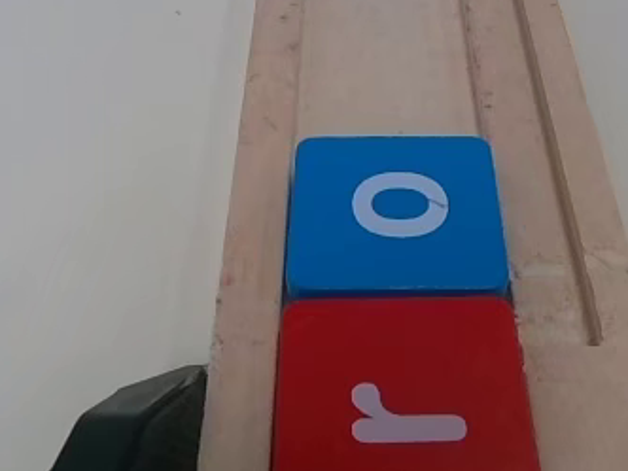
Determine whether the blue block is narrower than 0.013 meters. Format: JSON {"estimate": false}
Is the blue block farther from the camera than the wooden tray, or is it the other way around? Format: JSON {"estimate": "wooden tray"}
